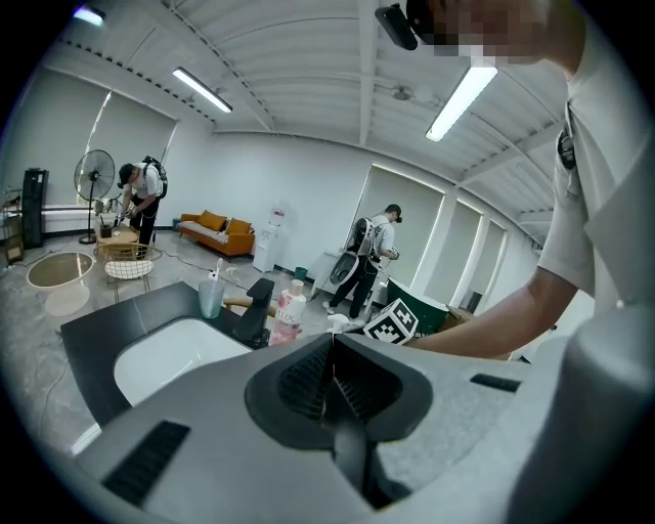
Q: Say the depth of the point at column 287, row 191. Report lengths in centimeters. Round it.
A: around 276 cm
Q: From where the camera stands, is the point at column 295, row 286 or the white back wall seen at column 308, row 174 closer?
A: the point at column 295, row 286
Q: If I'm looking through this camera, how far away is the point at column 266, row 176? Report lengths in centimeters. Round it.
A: around 275 cm
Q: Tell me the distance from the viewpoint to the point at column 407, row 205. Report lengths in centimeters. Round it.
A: around 262 cm
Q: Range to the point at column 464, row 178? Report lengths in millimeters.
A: around 2004 mm
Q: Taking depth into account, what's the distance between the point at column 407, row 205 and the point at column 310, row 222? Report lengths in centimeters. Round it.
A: around 185 cm
